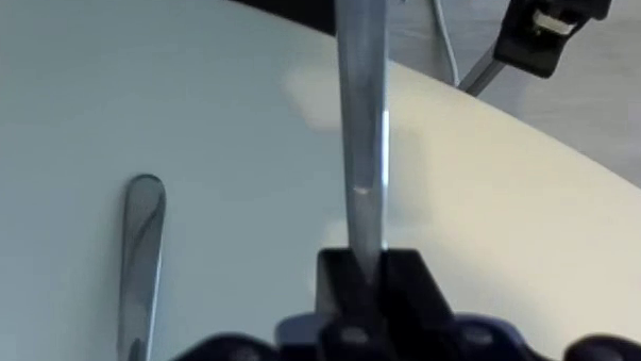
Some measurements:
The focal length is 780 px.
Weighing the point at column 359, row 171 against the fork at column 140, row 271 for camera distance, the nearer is the point at column 359, row 171.
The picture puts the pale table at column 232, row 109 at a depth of 269 millimetres.
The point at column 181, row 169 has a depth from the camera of 260 millimetres.
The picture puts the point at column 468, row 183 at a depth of 280 millimetres.
